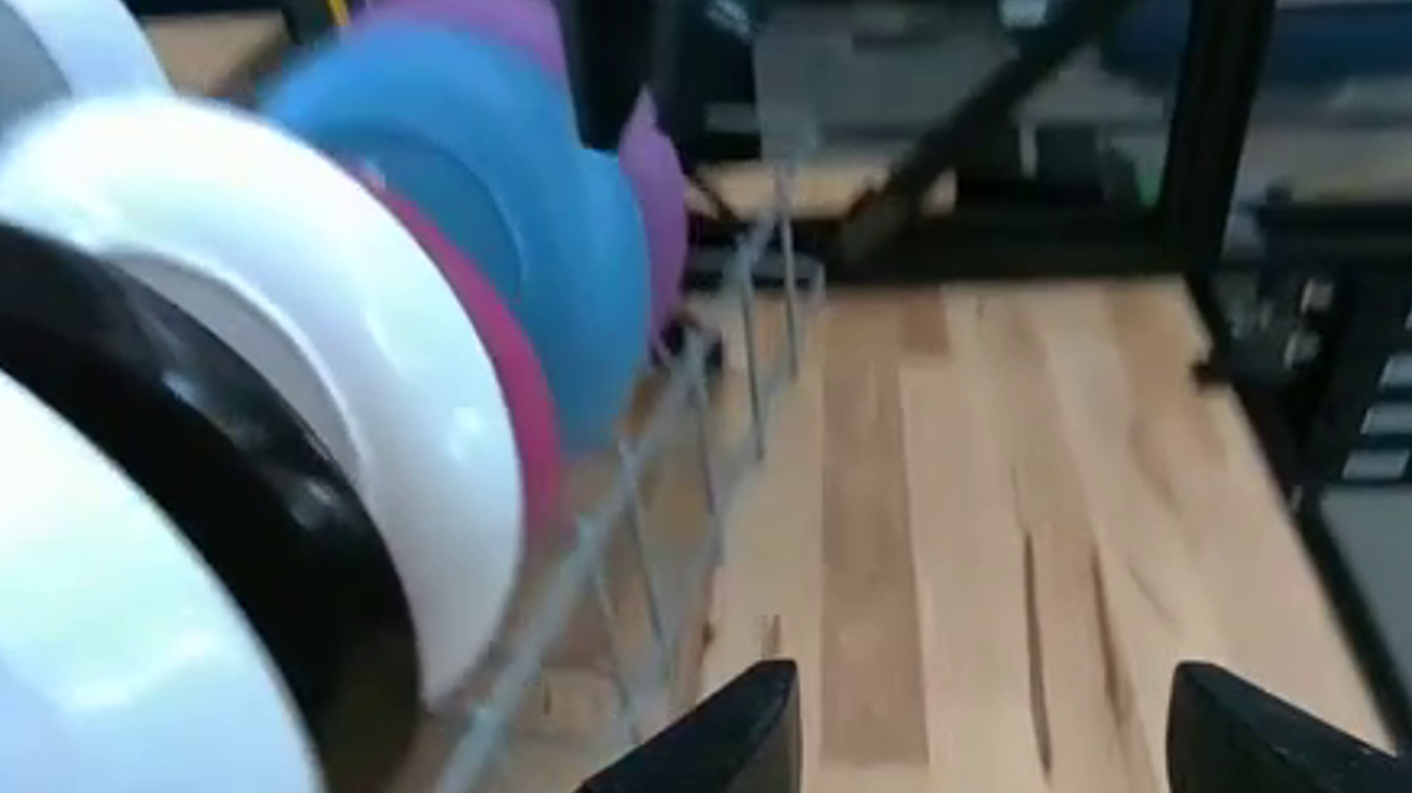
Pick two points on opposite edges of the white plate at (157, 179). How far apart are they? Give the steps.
Physical span ≈ 18.7 cm
Edges: (74, 100), (516, 569)
Apparent span = √((516 − 74)² + (569 − 100)²) = 644 px
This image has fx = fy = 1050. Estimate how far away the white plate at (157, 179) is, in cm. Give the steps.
Distance = focal length × physical span ÷ apparent span = 1050 × 18.7 ÷ 644 = 30.5 cm
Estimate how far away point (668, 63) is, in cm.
28.0
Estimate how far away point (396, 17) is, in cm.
39.1
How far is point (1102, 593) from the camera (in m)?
0.48
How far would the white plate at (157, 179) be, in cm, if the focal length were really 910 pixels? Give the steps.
Distance = focal length × physical span ÷ apparent span = 910 × 18.7 ÷ 644 = 26.4 cm
